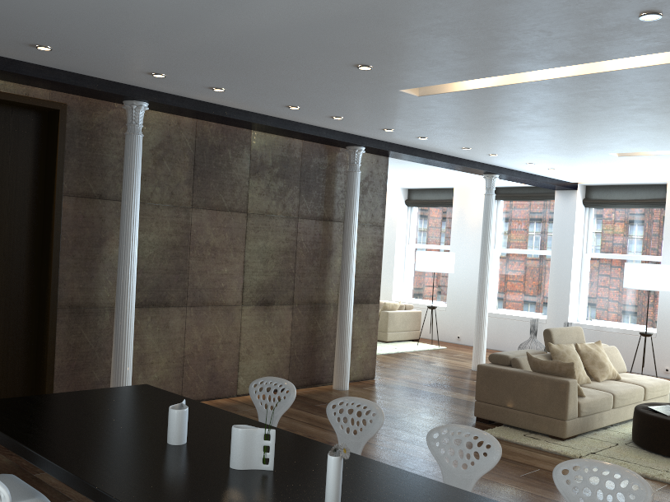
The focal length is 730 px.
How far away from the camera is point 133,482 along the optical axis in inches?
110

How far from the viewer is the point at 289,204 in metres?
8.32

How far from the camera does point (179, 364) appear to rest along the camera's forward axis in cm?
735

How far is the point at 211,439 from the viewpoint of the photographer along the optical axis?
3.47 metres

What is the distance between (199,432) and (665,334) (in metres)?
9.59

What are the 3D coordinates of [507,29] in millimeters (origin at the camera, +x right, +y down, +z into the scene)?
(986, -1269, 4241)

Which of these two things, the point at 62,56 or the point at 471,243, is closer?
the point at 62,56

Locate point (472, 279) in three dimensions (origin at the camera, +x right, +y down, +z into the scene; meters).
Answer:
(2.56, 0.53, 13.73)

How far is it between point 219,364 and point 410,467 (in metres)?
2.73

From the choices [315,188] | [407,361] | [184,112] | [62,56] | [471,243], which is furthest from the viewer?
[471,243]

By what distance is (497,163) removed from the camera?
1027 centimetres

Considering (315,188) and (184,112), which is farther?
(315,188)

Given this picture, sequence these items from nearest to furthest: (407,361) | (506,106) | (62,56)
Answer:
(62,56), (506,106), (407,361)

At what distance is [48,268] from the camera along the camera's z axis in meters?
6.39

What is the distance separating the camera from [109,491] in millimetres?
2677

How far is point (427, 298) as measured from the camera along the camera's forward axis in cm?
1484

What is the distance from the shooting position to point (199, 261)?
294 inches

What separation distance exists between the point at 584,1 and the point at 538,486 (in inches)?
137

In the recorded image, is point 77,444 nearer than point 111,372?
Yes

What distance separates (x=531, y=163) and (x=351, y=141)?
9.89ft

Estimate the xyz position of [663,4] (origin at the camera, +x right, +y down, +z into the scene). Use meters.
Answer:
(1.63, -1.23, 3.72)

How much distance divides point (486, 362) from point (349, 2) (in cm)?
870

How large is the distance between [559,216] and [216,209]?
7109mm
